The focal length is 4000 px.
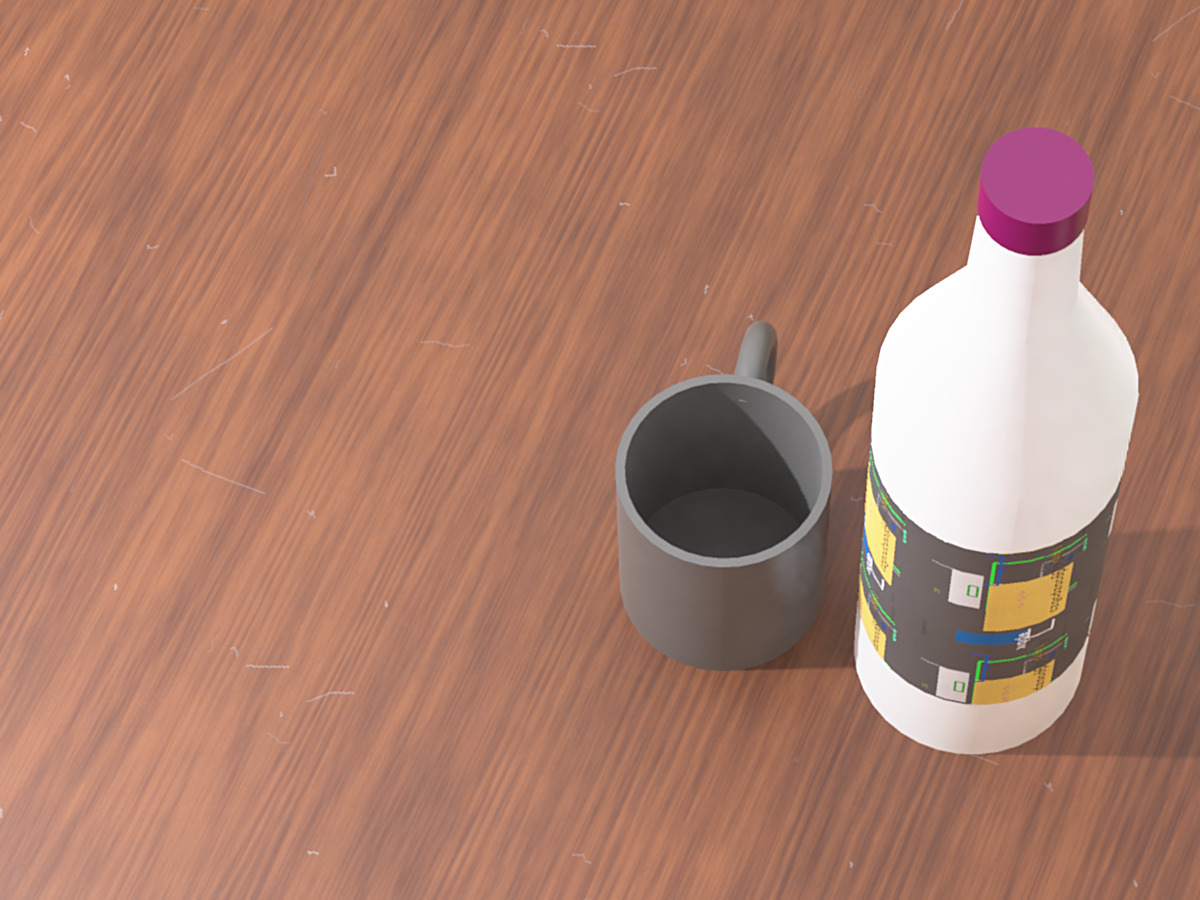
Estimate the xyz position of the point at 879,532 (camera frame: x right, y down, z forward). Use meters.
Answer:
(0.085, 0.025, 1.218)

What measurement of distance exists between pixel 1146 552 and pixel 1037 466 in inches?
8.45

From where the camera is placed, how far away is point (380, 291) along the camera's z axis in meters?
1.397

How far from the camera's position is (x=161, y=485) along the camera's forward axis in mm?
1363

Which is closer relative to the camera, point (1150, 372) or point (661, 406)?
point (661, 406)

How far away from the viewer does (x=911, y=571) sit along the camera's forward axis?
3.977 ft

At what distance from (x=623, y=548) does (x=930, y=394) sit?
18.7 cm

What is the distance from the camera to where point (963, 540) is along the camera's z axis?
1.176 metres

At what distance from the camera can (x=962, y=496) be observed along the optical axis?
1152 millimetres

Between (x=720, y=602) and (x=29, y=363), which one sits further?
(x=29, y=363)

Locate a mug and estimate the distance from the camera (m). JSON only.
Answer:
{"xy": [723, 502], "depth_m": 1.351}

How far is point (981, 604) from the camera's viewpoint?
47.64 inches

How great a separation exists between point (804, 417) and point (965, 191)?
16.6 centimetres

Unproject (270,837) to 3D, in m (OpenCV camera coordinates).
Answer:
(-0.107, 0.126, 1.303)

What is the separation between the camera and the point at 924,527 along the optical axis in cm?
118.1

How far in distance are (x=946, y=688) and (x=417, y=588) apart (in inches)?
7.44

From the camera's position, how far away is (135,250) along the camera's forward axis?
55.38 inches

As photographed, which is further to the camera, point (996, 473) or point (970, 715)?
point (970, 715)
